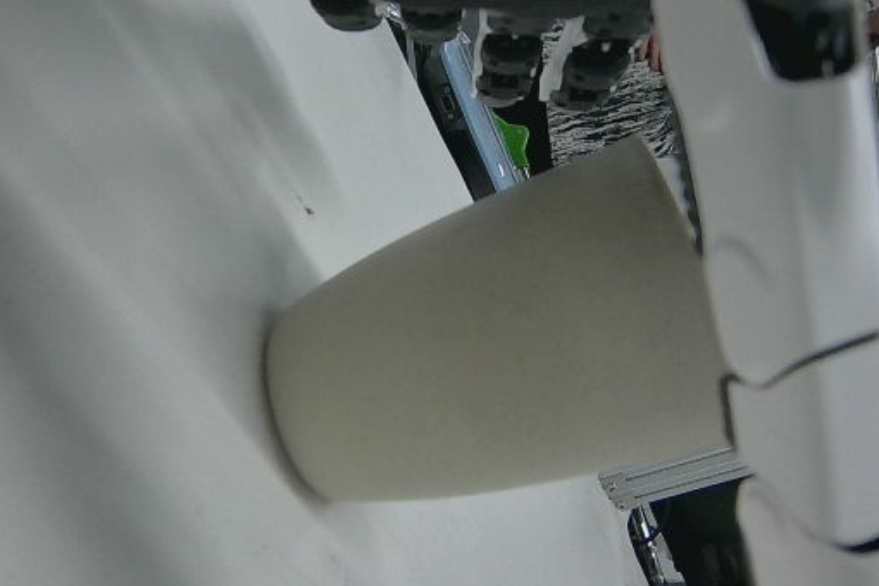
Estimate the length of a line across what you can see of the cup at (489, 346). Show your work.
Real size ≈ 6.3 cm
Edges: (443, 220), (539, 482)
Size in the image = √((539 - 443)² + (482 - 220)²) = 279 px
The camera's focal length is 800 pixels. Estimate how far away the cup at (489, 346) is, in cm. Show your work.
Distance = focal length × real size / size in the image = 800 × 6.3 / 279 = 18.1 cm
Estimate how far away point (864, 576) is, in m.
0.120
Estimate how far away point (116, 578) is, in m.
0.128
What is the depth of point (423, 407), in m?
0.173
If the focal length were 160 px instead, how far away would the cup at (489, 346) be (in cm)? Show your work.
Distance = focal length × real size / size in the image = 160 × 6.3 / 279 = 3.6 cm
